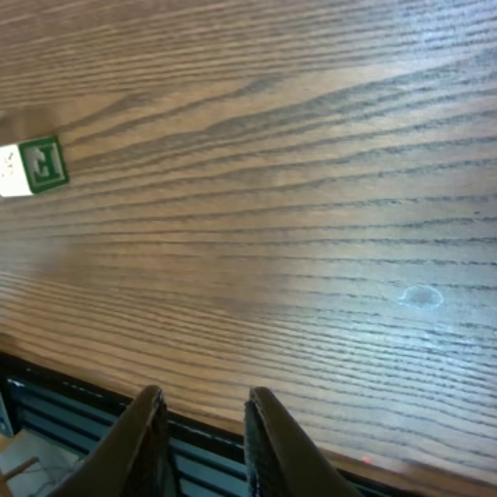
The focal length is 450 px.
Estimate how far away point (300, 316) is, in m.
0.221
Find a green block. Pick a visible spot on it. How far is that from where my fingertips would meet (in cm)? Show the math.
Where the fingertips would meet: at (202, 411), depth: about 9.5 cm
Green block: at (39, 151), depth: about 26.0 cm
Ahead = object depth - fingertip depth = 26.0 - 9.5 = 16.5 cm
Right of the fingertips: about -9.5 cm
Down from the fingertips: about -9.0 cm
Total distance = sqrt(ahead^2 + right^2 + down^2) = sqrt(16.5^2 + (-9.5)^2 + (-9.0)^2) = 21.1 cm
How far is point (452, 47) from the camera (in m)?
0.152
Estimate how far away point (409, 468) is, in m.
0.216
